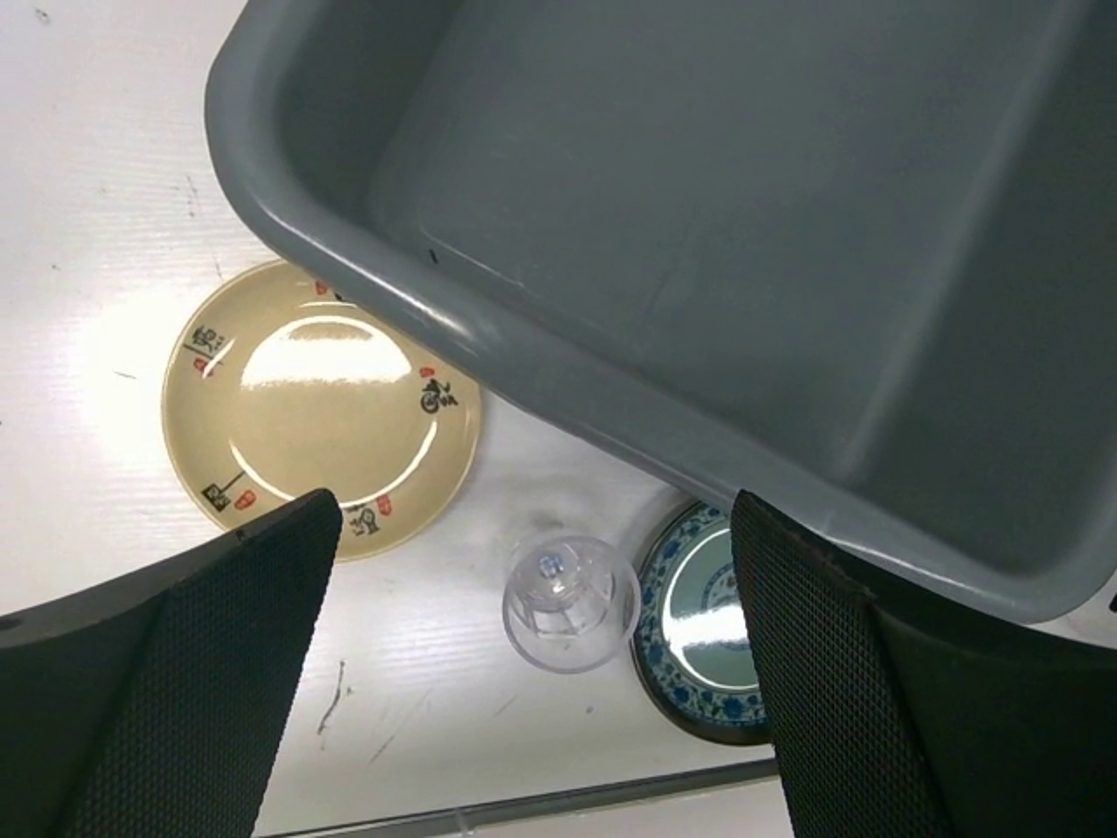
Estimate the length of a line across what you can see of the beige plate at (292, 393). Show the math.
True span ~ 14.7 cm
Edge pixels: (178, 344), (439, 512)
Span in the image = sqrt((439 - 178)**2 + (512 - 344)**2) = 310 px
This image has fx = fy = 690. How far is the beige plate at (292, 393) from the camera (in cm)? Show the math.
Distance from the camera = focal length * true span / span in the image = 690 * 14.7 / 310 = 32.7 cm
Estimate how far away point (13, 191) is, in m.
0.316
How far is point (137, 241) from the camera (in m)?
0.326
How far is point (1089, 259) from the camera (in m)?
0.328
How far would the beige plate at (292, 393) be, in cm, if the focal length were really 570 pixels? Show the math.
Distance from the camera = focal length * true span / span in the image = 570 * 14.7 / 310 = 27.0 cm
